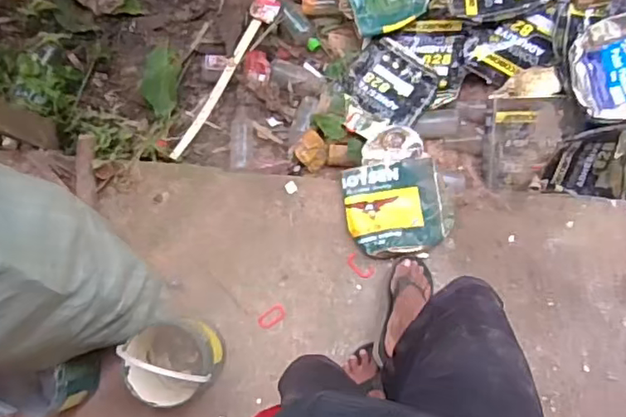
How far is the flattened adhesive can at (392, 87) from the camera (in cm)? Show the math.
Opposite edges: (355, 57), (424, 112)
Physical size ≈ 22.3 cm
Size in the image = √((424 − 355)² + (112 − 57)²) = 88 px
Focal length ≈ 590 px
Depth = focal length × physical size ÷ size in the image = 590 × 22.3 ÷ 88 = 149.5 cm
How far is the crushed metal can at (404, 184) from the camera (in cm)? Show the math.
Opposite edges: (396, 126), (396, 257)
Physical size ≈ 29.4 cm
Size in the image = 257 − 126 = 131 px
Depth = focal length × physical size ÷ size in the image = 590 × 29.4 ÷ 131 = 132.4 cm
